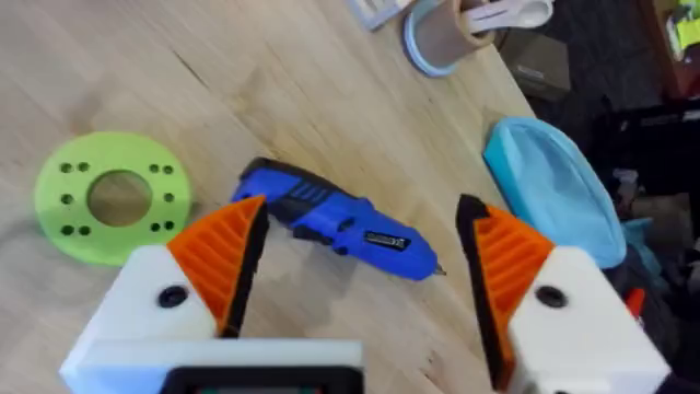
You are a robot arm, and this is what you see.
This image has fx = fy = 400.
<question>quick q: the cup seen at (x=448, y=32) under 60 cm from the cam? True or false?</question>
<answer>True.</answer>
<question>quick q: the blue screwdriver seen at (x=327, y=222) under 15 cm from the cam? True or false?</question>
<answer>False.</answer>
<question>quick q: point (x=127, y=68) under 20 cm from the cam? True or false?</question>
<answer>False.</answer>
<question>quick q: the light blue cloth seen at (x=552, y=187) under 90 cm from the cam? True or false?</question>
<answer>True.</answer>
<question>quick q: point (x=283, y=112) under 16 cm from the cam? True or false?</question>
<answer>False.</answer>
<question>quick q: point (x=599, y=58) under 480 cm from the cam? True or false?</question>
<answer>True.</answer>
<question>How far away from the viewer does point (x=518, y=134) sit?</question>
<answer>45.3 cm.</answer>
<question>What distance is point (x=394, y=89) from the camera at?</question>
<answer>41.3 cm.</answer>
